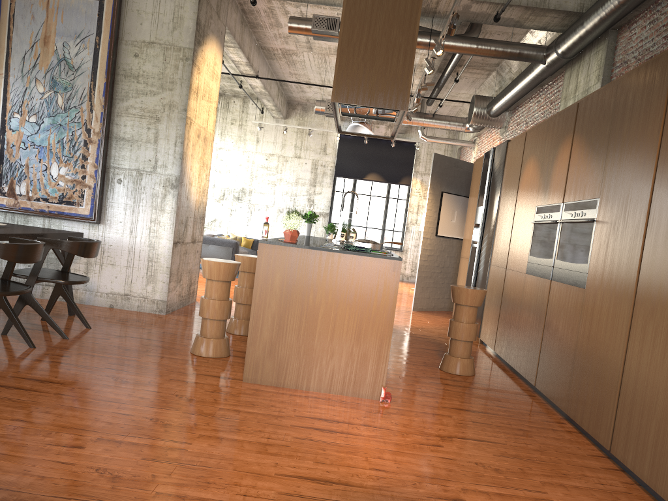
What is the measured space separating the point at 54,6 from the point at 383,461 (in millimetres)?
7128

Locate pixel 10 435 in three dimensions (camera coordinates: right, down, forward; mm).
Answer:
(-1899, 977, 3397)

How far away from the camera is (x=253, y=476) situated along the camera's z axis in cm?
326

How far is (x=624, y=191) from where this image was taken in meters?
4.54

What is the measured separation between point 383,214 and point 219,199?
5343mm

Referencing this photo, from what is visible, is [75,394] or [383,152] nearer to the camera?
[75,394]

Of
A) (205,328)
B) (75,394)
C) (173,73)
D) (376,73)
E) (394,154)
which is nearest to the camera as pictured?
(75,394)

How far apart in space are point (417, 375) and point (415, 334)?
2.63 metres

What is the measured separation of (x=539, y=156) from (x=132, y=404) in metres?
5.25

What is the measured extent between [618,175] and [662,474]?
233 centimetres

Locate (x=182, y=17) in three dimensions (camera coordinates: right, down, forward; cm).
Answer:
(-195, -325, 747)

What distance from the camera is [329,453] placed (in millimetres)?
3737

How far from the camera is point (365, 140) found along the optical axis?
17.4m

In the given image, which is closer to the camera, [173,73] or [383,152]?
[173,73]

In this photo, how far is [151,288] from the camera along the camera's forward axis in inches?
304

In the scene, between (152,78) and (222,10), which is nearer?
(152,78)

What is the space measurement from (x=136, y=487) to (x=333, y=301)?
2426 millimetres

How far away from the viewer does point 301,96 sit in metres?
17.7

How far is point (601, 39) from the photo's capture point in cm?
753

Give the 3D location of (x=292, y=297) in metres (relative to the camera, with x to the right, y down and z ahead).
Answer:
(-0.36, 0.24, 5.02)

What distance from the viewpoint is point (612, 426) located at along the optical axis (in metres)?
4.26

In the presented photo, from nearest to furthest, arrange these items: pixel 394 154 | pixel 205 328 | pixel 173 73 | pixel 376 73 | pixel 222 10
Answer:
pixel 376 73 → pixel 205 328 → pixel 173 73 → pixel 222 10 → pixel 394 154

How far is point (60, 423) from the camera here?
3660 millimetres
